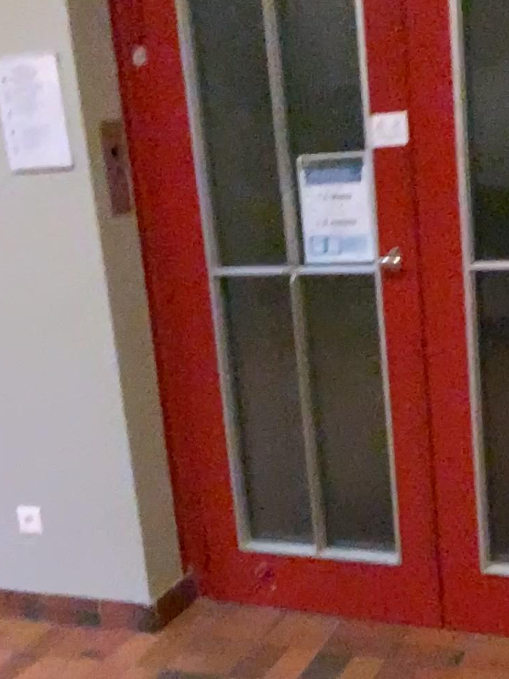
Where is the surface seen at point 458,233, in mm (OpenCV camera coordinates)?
(539, -279, 2878)

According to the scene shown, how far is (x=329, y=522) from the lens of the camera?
10.8 ft

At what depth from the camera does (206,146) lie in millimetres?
4034

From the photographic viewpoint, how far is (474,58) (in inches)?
110

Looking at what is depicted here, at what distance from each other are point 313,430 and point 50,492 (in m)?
0.86

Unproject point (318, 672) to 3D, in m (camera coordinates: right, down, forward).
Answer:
(0.18, 0.92, 2.98)

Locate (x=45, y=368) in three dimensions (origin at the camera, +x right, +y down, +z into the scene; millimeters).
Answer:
(-624, 87, 3350)

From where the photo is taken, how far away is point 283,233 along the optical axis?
3.13 meters

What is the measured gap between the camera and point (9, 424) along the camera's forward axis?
3.47m

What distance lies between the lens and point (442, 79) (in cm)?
280

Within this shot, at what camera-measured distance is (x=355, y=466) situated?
10.6 feet

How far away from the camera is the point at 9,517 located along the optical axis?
3564 millimetres

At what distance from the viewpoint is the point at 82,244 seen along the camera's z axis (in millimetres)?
3174
